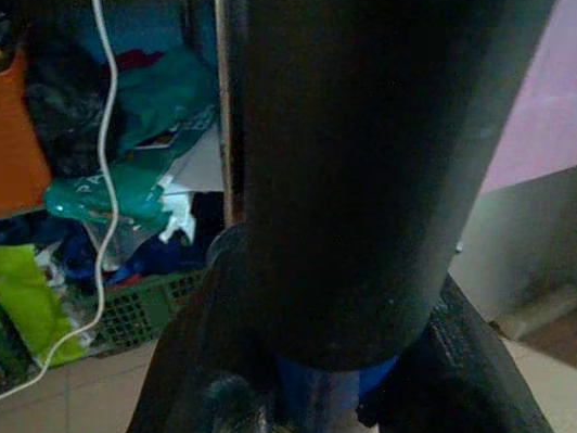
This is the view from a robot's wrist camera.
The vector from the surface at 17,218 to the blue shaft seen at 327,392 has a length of 85.9 centimetres.
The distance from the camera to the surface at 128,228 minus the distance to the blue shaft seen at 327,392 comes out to 72.8 centimetres.
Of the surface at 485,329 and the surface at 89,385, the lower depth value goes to the surface at 485,329.
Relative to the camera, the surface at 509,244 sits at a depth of 84.9 centimetres.
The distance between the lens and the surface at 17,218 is 76.6 centimetres.
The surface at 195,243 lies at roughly 84.3 centimetres from the camera.
